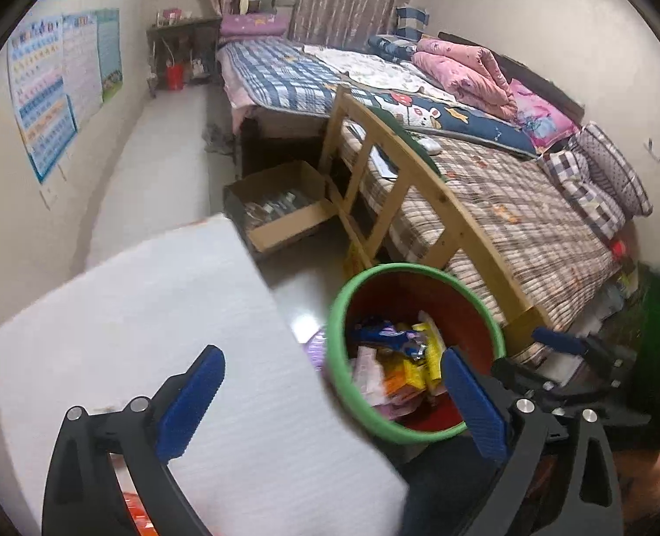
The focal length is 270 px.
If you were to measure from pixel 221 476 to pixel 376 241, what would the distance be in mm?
594

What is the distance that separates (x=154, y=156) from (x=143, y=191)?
322 millimetres

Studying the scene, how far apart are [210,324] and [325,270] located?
0.648 m

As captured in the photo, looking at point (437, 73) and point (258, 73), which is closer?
point (258, 73)

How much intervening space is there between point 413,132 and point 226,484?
109.4cm

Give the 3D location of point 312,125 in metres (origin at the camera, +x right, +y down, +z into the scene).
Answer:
(-0.057, -0.456, 0.777)

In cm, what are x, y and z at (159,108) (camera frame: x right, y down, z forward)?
(-136.7, -128.4, 154.8)

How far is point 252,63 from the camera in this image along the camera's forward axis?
34.45 inches

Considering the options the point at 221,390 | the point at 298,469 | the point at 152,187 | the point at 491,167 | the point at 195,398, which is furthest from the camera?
the point at 152,187

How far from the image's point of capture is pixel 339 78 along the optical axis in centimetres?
93.6

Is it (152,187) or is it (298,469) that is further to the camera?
(152,187)

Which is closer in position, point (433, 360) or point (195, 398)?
point (195, 398)

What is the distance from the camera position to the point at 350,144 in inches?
27.40

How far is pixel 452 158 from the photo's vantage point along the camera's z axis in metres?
0.806

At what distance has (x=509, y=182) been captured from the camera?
84.0 cm

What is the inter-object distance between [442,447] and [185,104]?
7.850 ft

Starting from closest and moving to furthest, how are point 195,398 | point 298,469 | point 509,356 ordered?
point 195,398 → point 298,469 → point 509,356

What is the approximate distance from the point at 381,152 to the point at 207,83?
2362mm

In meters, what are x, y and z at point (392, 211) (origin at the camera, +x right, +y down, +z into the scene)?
(0.138, -0.127, 0.579)

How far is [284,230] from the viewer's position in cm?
75.3

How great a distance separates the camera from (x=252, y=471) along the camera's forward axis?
208 millimetres

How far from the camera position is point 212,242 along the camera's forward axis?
1.193 feet

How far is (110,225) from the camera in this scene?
34.04 inches
